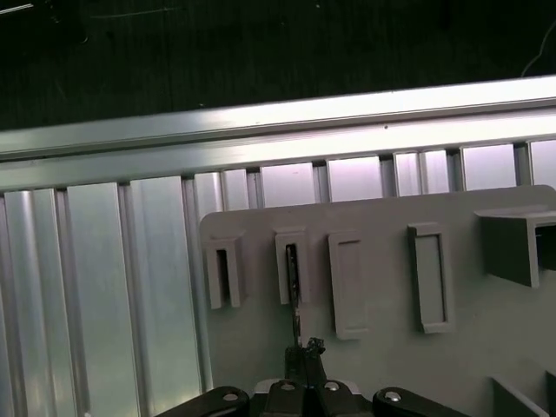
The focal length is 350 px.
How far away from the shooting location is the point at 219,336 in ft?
0.667

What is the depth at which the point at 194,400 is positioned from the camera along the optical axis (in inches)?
4.34

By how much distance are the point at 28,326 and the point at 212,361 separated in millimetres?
116

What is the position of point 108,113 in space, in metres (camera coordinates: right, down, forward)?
(-0.480, -0.285, 0.974)

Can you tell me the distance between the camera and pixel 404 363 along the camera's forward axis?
19.9 centimetres

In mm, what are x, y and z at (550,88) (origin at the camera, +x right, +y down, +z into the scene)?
(160, -73, 199)

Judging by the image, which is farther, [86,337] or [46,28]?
[46,28]

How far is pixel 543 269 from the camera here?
7.72 inches

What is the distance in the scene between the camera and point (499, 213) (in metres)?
0.195

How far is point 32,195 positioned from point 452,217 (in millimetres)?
251

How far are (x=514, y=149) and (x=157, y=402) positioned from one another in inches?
10.42

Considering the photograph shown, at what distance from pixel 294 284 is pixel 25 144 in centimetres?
18.2

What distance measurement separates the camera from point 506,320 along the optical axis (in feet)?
0.647

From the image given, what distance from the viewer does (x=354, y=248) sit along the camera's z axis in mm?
190

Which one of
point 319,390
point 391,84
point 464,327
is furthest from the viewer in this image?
point 391,84

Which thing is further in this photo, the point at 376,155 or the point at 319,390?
the point at 376,155

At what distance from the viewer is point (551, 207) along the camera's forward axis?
0.197 m

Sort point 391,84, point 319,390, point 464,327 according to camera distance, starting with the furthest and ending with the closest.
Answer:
point 391,84 → point 464,327 → point 319,390

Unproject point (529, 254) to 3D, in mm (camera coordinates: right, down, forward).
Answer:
(117, 19, 158)

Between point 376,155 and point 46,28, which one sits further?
point 46,28

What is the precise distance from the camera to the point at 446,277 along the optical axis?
18.6cm

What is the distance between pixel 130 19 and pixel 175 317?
1.051 meters

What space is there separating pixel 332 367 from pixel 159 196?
0.471ft
